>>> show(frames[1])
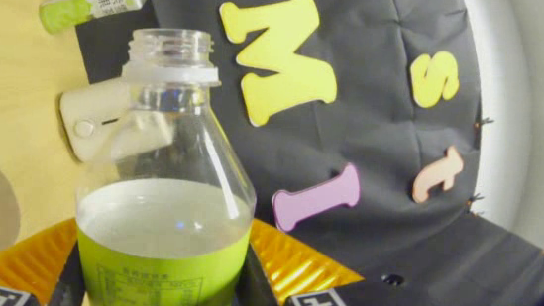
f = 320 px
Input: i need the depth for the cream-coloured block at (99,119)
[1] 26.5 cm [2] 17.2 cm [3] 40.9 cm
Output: 3
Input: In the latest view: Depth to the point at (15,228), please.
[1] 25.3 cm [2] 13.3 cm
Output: 1
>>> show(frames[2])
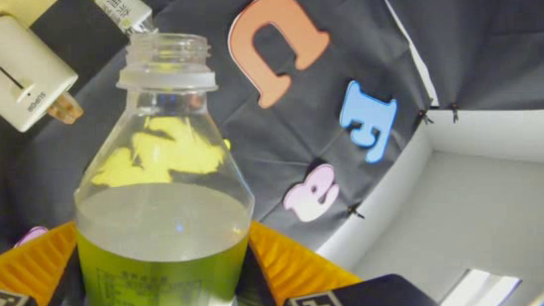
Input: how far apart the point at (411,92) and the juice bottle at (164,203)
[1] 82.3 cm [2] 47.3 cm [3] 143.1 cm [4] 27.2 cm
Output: 3
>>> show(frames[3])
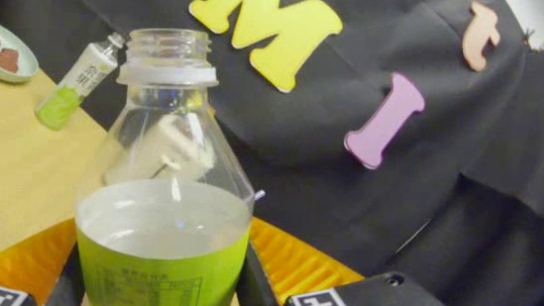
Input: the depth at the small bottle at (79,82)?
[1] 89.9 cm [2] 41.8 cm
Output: 2
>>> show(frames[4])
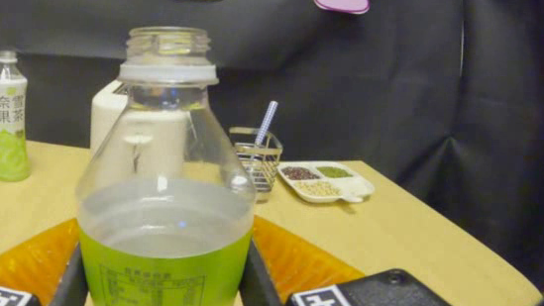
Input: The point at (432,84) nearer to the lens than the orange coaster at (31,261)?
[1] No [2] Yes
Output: 1
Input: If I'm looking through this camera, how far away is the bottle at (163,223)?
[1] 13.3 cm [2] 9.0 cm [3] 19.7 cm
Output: 2
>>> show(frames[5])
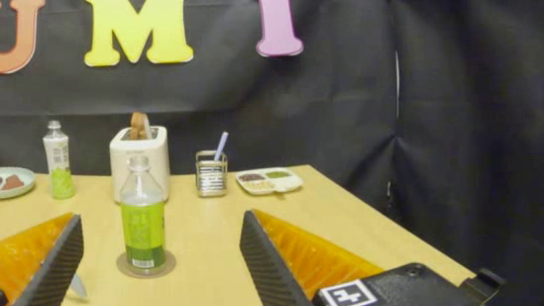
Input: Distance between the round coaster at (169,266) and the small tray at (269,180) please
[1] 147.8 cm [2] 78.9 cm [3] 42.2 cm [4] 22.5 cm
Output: 3
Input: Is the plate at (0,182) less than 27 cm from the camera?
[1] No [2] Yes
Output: 1
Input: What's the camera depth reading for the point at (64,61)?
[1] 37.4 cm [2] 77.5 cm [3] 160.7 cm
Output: 2
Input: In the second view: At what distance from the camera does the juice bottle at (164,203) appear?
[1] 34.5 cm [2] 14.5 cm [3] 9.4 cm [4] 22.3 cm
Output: 3
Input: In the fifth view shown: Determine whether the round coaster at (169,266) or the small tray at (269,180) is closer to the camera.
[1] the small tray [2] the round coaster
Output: 2
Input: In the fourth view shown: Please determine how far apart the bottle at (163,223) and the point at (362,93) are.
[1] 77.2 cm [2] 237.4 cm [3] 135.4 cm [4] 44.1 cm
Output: 1
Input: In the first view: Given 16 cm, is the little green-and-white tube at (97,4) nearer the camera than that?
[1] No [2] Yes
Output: 1
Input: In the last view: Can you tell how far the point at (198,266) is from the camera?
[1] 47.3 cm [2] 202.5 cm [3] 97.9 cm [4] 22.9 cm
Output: 1
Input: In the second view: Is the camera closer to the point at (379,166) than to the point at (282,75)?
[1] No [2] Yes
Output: 1
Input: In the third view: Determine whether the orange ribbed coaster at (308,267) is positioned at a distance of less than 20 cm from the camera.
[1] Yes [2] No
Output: 1
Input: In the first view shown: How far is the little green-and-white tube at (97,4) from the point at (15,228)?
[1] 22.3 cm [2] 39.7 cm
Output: 2
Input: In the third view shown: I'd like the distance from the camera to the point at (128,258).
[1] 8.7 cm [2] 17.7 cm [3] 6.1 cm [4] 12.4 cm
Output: 1
